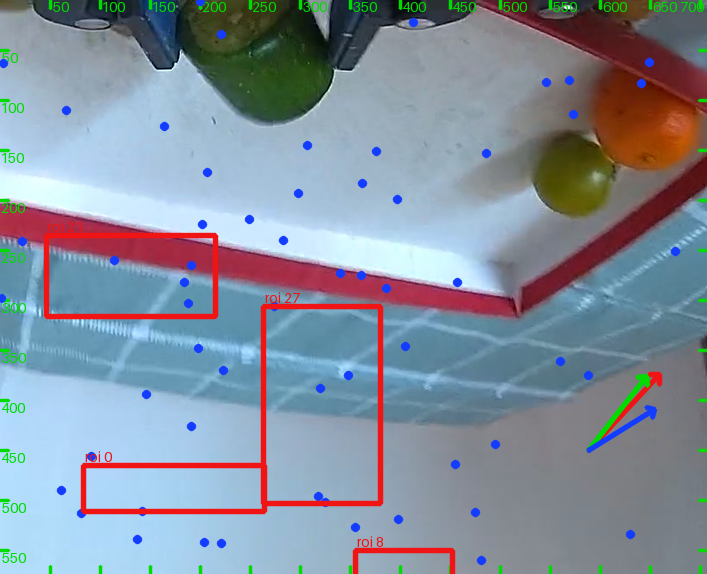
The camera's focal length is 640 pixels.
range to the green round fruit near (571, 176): 26.4 centimetres
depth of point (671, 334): 54.1 centimetres
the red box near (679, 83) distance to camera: 21.0 centimetres
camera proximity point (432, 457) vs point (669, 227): Point (669, 227)
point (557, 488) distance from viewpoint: 96.0 centimetres
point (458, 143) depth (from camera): 28.0 centimetres
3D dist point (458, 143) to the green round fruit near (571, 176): 5.3 centimetres
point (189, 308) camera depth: 45.2 centimetres
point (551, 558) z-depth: 91.4 centimetres
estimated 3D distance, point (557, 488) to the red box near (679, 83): 87.1 centimetres
